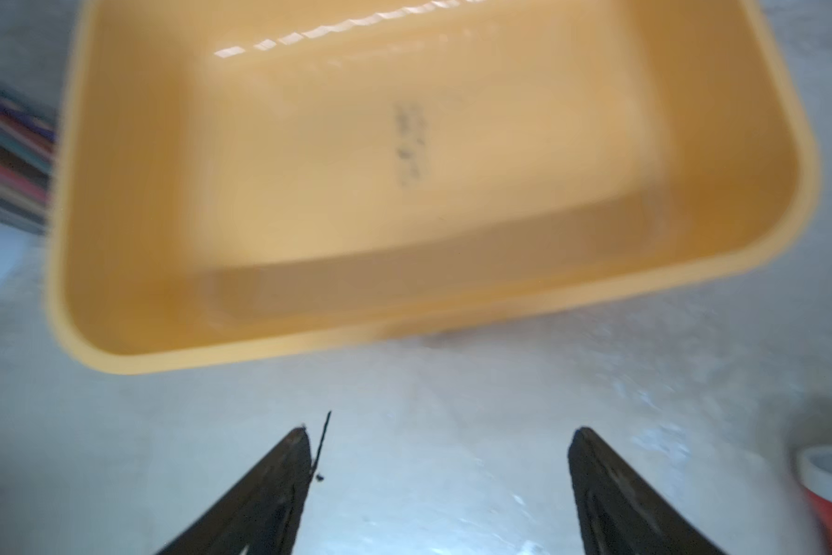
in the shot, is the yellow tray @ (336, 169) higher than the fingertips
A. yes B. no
A

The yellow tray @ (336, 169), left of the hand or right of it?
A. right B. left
B

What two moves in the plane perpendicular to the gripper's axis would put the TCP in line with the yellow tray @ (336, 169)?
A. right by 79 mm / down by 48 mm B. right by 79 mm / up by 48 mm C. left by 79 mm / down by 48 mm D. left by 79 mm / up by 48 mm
D

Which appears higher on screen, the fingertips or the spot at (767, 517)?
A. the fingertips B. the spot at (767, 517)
A

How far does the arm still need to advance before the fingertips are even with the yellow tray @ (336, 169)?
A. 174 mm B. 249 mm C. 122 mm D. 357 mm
A

